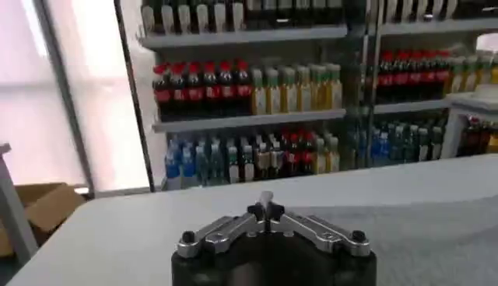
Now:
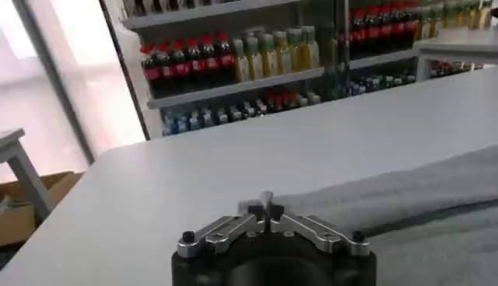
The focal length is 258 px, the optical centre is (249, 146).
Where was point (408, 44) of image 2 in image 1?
[437, 95]
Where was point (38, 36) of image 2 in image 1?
[53, 44]
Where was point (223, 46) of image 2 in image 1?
[241, 75]
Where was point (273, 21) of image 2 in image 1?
[295, 55]
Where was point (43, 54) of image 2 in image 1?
[55, 62]
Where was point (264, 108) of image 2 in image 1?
[277, 145]
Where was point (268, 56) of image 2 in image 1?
[288, 90]
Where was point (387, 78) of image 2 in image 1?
[411, 127]
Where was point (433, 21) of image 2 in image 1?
[466, 74]
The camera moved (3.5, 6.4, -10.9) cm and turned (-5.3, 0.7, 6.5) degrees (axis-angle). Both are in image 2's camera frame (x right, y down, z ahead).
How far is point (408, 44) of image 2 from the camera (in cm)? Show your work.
In image 1: (437, 95)
Lens distortion: small
With the camera's turn undone = (437, 95) rotated by (5.3, -0.7, -6.5) degrees = (429, 49)
Disparity in x = 429 − 408 = 21 px
Pixels from centre = 429 − 249 = 180 px
Depth = (focal length × move right − pixels from centre × move ahead) ÷ disparity = (258 × 3.5 − 180 × (-10.9)) ÷ 21 = (903 − (-1962)) ÷ 21 = 2865 ÷ 21 = 136.4 cm
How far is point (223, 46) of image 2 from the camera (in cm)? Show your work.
In image 1: (241, 75)
Lens distortion: small
With the camera's turn undone = (241, 75) rotated by (5.3, -0.7, -6.5) degrees = (228, 50)
Disparity in x = 228 − 223 = 5 px, too small to triangulate
Depth by eye ≈ 121.4 cm
